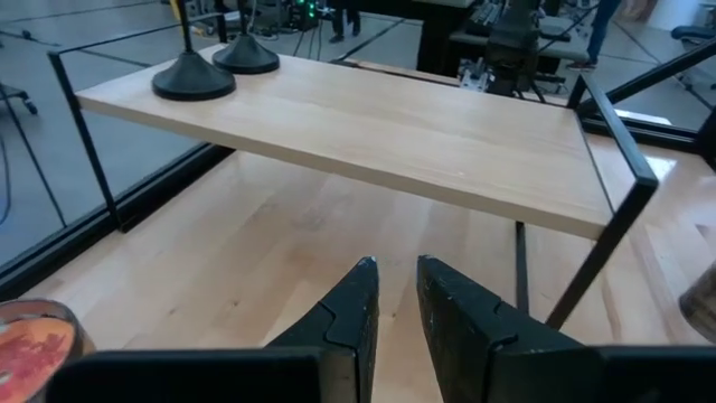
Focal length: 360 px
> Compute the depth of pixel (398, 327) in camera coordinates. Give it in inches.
12
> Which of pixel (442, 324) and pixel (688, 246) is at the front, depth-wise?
pixel (442, 324)
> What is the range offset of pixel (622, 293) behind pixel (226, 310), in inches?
2
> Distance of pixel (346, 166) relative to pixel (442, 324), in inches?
7
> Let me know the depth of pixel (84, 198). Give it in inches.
67
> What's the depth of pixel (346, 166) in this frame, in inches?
9
